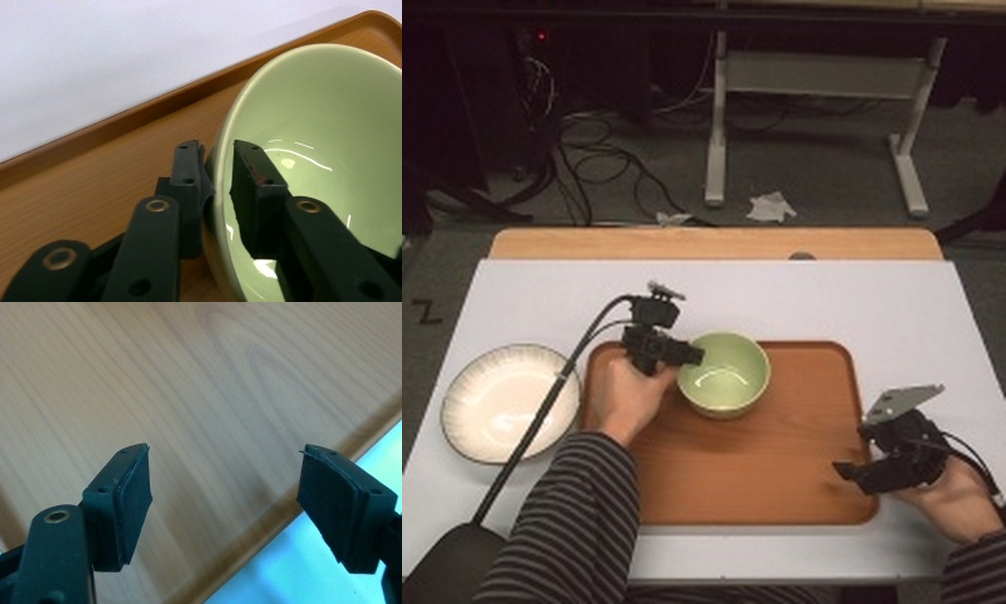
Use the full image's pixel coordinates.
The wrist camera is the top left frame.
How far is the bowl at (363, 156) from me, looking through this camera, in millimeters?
It's 148 millimeters away.
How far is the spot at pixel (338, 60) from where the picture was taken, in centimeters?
I'd estimate 11.4 centimeters.
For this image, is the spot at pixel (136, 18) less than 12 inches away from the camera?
yes
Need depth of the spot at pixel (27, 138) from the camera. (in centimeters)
Looks like 12.2 centimeters.
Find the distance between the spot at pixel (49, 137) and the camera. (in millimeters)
Depth: 125 millimeters.
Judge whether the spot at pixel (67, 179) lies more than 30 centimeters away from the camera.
no
